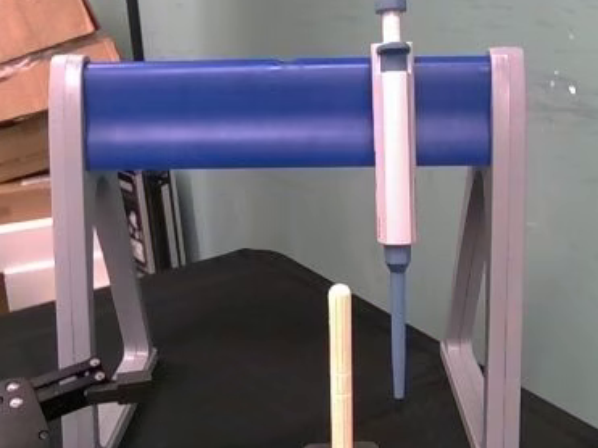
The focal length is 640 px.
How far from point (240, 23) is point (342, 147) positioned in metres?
0.950

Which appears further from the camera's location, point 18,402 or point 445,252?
point 445,252

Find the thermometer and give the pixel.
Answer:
(339, 384)

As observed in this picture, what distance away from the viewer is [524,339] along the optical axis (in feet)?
2.794

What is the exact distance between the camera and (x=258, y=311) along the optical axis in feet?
2.148

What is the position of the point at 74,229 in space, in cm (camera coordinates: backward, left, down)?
(-39.9, 14.1, 0.4)

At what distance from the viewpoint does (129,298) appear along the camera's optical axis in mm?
521

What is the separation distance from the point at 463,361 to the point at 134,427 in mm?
271

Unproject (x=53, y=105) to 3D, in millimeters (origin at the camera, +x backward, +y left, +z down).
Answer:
(-394, 152, -73)

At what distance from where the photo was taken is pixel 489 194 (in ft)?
1.312

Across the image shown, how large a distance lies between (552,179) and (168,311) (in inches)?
18.75

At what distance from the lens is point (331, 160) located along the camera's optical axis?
401 millimetres

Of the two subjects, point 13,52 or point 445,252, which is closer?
point 445,252

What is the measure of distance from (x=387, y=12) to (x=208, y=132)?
0.131 meters

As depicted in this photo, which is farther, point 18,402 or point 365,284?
point 365,284

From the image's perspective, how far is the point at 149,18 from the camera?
1634 millimetres

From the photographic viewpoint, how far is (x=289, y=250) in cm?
132.1

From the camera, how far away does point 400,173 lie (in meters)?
0.371
